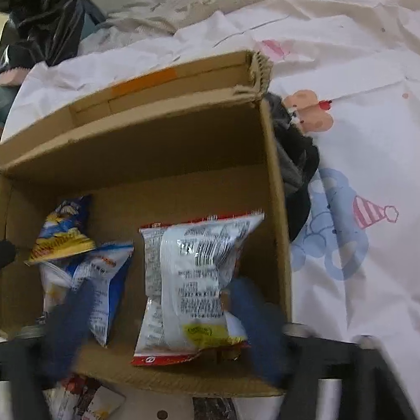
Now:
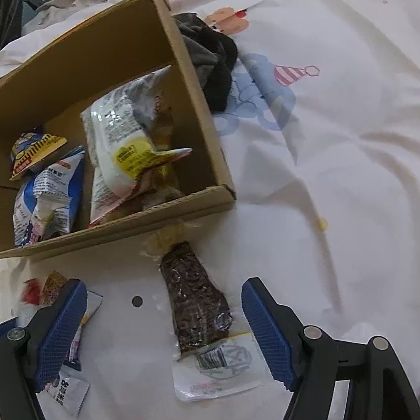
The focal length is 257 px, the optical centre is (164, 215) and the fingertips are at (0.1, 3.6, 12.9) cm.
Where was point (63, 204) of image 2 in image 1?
[102, 308]
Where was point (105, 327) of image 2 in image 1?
out of view
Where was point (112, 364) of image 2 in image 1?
out of view
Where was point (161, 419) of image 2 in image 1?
out of view
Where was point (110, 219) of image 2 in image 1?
[159, 364]
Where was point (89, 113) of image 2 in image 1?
[156, 246]
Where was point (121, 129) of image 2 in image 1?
[199, 304]
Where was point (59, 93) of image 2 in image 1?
[115, 170]
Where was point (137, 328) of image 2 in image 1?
out of view
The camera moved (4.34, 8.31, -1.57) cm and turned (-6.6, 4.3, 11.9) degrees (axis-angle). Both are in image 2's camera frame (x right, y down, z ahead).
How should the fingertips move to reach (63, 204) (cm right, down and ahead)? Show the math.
Same point in image 1: (102, 308)
Lens distortion: too large to triangulate
Depth by eye ≈ 22.3 cm
Right of the camera ≈ -9.2 cm
Down from the camera ≈ -1.0 cm
From the fingertips = (right, down, depth) - fingertips = (-9.2, -1.0, 22.3) - (0.1, 3.6, 12.9) = (-9.3, -4.6, 9.4) cm
Would closing now pinch that exact spot? no
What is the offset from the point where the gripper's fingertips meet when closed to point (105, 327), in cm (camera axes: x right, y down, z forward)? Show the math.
Same point in image 1: out of view, so can't triangulate
Depth by eye ≈ 22.2 cm
Right of the camera ≈ -5.5 cm
Down from the camera ≈ 10.6 cm
From the fingertips = (right, down, depth) - fingertips = (-5.5, 10.6, 22.2) - (0.1, 3.6, 12.9) = (-5.6, 7.0, 9.3) cm
Would closing now pinch that exact spot? no
